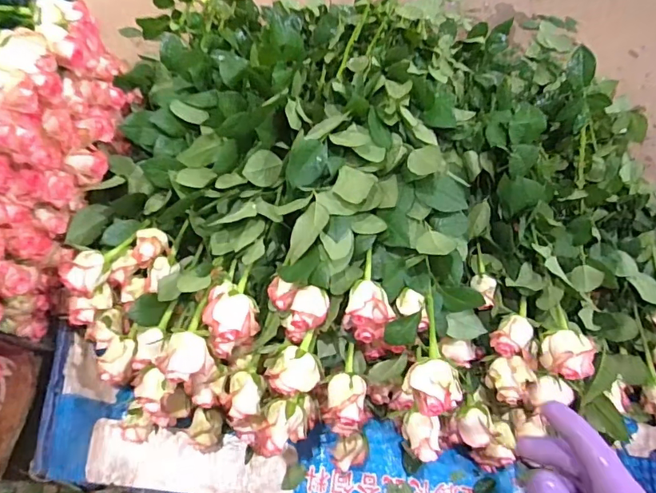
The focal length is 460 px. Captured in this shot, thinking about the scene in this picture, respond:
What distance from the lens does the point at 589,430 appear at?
31.1cm

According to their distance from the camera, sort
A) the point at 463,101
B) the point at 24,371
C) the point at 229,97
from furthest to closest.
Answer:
the point at 463,101 > the point at 229,97 > the point at 24,371

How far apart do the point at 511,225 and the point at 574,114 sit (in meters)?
0.320

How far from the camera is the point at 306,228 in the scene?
0.534 metres

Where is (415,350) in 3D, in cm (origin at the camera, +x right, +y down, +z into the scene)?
(10.5, 12.5, 54.9)

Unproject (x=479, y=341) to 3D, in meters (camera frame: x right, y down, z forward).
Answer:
(0.202, 0.126, 0.604)

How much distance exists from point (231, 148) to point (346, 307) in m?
0.268

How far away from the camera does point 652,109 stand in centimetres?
94.9

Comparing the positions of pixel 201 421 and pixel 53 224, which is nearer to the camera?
pixel 53 224

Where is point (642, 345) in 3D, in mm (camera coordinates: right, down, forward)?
(459, 145, 660)

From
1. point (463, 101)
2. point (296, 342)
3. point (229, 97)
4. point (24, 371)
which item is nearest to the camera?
point (296, 342)

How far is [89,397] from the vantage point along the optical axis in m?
0.601

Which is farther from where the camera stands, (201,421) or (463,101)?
(463,101)

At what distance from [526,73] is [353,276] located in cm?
68.7

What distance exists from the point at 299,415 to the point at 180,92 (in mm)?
487

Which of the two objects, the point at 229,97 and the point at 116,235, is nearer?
the point at 116,235

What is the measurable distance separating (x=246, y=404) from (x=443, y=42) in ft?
2.076

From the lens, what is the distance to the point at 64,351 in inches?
22.63

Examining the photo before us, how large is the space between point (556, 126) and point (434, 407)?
642 mm

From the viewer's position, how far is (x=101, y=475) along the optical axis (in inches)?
23.41

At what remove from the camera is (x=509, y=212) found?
614 mm

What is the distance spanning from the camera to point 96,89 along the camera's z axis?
59.6cm

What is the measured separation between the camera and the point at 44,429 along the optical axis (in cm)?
52.3
